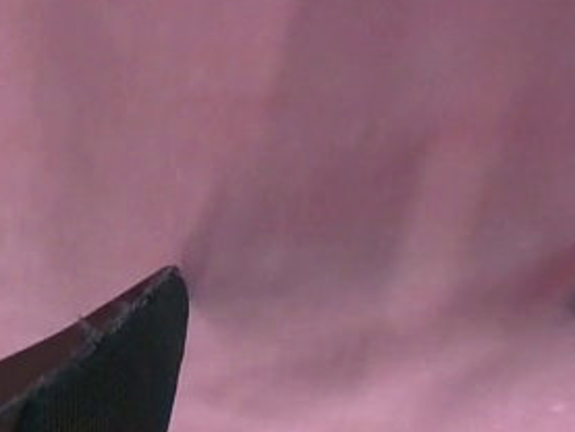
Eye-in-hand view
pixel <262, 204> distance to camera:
15.2cm
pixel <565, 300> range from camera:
14.8cm
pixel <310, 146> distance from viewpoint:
14.6cm
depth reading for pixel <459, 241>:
14.7cm
